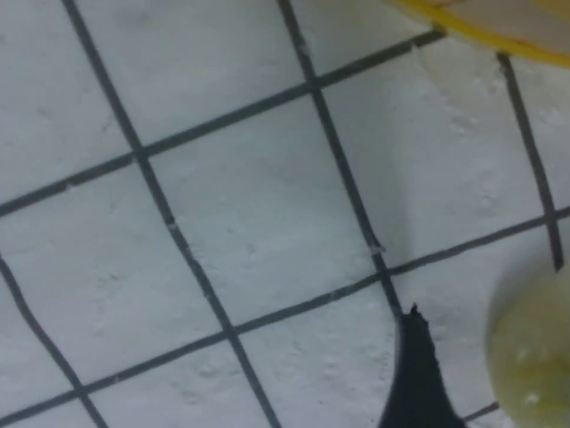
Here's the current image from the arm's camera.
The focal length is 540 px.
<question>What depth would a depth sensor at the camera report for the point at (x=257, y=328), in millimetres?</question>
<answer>137</answer>
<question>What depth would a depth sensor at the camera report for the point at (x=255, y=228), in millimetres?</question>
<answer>130</answer>
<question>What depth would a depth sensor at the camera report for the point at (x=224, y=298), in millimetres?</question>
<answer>134</answer>
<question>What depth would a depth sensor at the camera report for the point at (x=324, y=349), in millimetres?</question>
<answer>139</answer>
